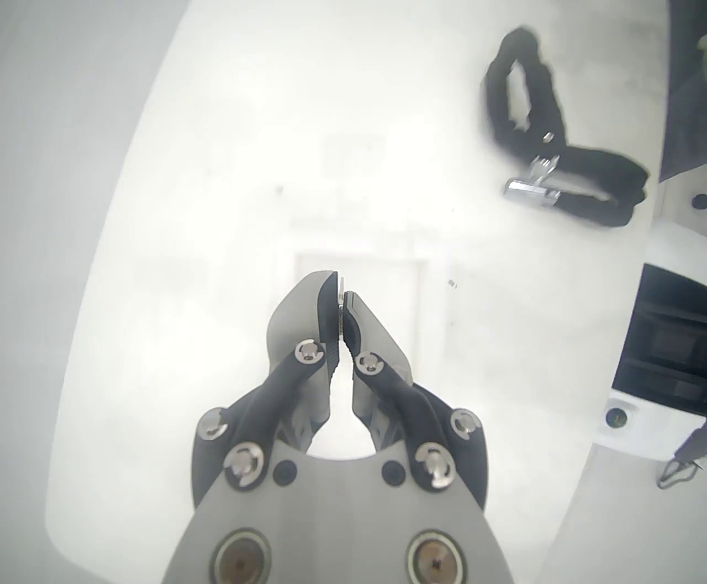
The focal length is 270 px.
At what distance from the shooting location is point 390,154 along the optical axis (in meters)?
0.283

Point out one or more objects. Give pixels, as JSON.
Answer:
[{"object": "thin key", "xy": [341, 287]}]

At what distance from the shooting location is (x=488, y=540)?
49mm

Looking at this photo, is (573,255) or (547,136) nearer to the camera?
(547,136)

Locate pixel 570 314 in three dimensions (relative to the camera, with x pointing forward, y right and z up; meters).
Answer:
(0.278, 0.249, -0.024)

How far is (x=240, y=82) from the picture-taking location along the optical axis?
11.18 inches

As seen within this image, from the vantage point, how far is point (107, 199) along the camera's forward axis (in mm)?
289

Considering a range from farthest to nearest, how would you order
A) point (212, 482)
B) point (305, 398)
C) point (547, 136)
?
point (547, 136)
point (305, 398)
point (212, 482)

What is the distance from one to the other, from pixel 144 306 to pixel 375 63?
372 mm

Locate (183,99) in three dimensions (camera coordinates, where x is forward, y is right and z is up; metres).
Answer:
(0.283, -0.180, 0.216)

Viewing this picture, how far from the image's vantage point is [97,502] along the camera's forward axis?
28.1cm

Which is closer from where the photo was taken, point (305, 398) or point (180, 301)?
point (305, 398)

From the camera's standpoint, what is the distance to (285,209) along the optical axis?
283 millimetres

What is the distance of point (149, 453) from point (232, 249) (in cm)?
24.6

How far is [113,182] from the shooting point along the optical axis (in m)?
0.289

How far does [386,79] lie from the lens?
0.284 metres

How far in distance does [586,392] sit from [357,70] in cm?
43.9

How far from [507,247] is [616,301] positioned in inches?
5.59
